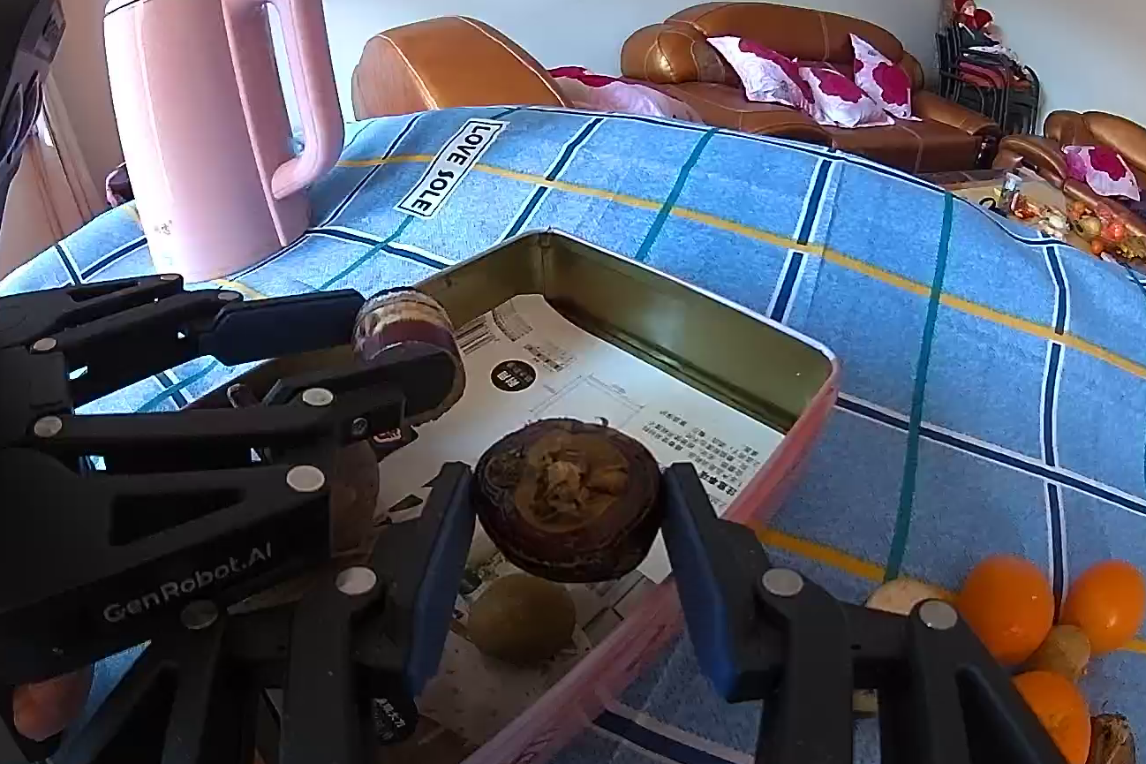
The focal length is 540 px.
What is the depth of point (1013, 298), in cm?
21.0
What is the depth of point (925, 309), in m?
0.228
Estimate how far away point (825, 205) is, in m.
0.268
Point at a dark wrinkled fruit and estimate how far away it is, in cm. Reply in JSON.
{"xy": [569, 495], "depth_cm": 10.5}
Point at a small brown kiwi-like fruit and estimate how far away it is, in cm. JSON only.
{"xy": [520, 619], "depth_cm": 12.7}
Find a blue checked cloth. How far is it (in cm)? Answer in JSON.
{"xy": [932, 297], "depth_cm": 22.9}
